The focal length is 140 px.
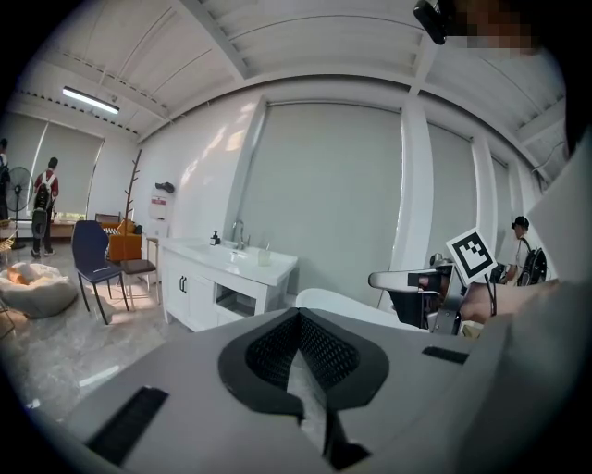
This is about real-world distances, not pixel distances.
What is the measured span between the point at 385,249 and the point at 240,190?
59.95 inches

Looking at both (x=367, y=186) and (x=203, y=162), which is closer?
(x=367, y=186)

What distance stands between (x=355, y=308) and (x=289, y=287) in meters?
0.611

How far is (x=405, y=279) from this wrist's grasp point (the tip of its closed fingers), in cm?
15.4

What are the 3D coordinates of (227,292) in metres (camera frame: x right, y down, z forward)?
(-0.466, 0.370, 0.847)

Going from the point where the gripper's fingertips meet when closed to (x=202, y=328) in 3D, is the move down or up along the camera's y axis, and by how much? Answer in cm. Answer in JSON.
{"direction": "down", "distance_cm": 58.6}

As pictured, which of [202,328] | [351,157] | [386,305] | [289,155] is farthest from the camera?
[289,155]

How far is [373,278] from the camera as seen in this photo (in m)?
0.188

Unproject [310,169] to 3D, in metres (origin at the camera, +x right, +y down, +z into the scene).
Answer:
(0.132, -0.642, 1.252)

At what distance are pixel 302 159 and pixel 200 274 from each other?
1302 mm

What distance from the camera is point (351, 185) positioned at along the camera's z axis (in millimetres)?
1165

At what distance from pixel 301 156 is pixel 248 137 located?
0.629 meters

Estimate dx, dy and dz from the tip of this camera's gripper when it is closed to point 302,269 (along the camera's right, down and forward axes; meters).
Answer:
(0.051, 0.246, 1.141)

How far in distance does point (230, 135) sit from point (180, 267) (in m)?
1.449

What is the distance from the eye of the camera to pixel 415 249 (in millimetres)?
852

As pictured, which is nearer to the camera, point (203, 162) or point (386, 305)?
point (386, 305)

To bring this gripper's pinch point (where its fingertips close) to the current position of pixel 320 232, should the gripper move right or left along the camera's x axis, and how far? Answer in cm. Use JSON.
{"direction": "right", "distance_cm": 20.5}

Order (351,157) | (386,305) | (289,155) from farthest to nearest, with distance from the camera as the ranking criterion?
(289,155), (351,157), (386,305)

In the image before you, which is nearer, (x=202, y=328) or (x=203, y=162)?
(x=202, y=328)

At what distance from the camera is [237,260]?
3.630ft

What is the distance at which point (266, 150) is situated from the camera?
136.4 centimetres

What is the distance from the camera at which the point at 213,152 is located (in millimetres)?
1347

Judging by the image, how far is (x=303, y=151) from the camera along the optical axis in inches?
49.97

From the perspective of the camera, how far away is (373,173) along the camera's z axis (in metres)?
1.118

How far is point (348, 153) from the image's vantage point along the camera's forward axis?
3.837 feet

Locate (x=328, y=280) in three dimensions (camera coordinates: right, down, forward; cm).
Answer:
(28.8, 38.4, 119.6)

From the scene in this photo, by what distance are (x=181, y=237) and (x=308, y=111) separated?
2118 mm
